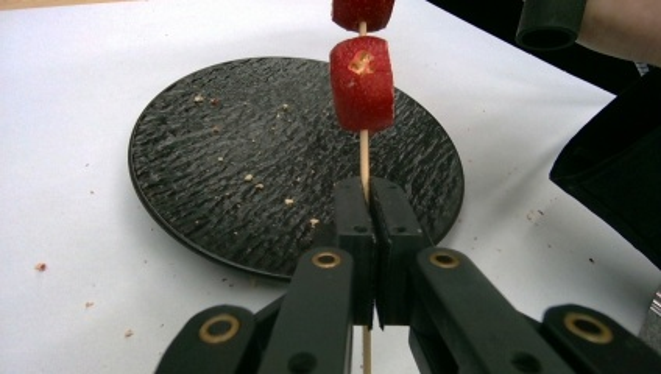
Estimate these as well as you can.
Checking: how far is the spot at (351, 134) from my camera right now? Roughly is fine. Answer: 252 millimetres.
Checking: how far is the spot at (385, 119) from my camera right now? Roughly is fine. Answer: 98 millimetres.
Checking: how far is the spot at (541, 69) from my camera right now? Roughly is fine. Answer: 424 millimetres.
